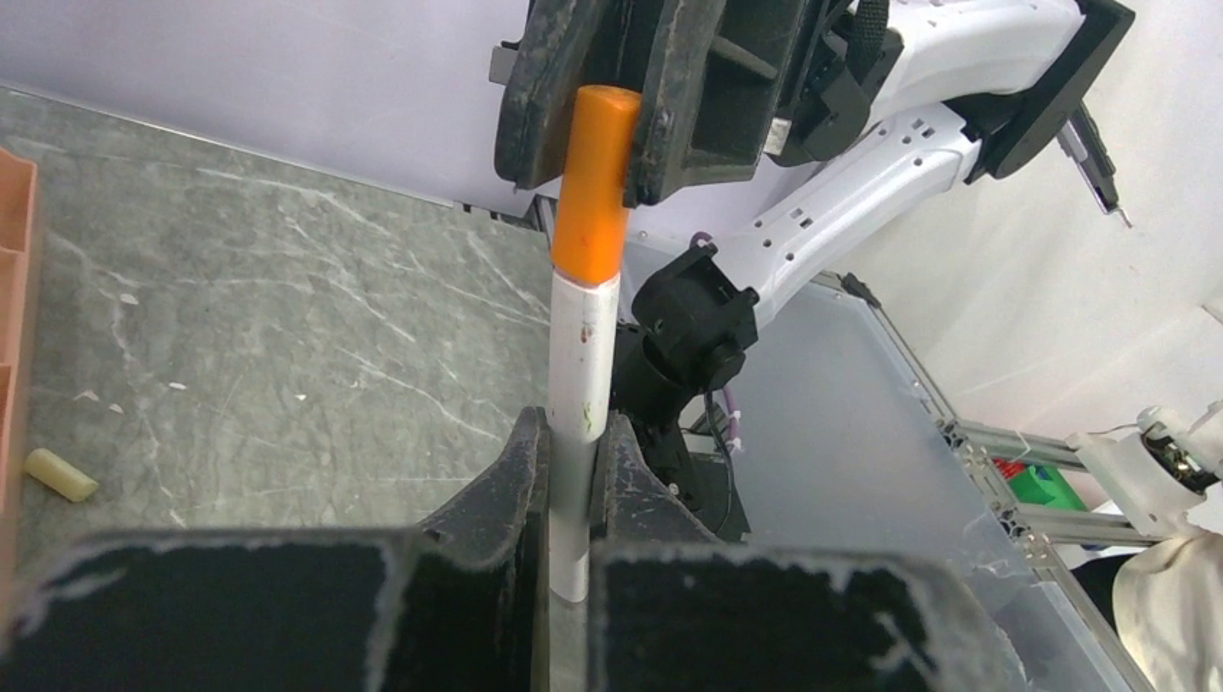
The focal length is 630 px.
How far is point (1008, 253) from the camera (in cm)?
131.0
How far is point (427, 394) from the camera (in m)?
0.447
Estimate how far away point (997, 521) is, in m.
0.684
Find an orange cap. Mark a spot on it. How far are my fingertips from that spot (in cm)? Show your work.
Where the fingertips would meet: pixel (584, 423), depth ≈ 14.9 cm
Orange cap: pixel (592, 215), depth ≈ 9.6 cm
Forward = object depth − fingertip depth = 9.6 − 14.9 = -5.3 cm
Right of the fingertips ≈ 0.3 cm
Down from the fingertips ≈ -3.8 cm
Distance = √(forward² + right² + down²) = √((-5.3)² + 0.3² + (-3.8)²) = 6.5 cm
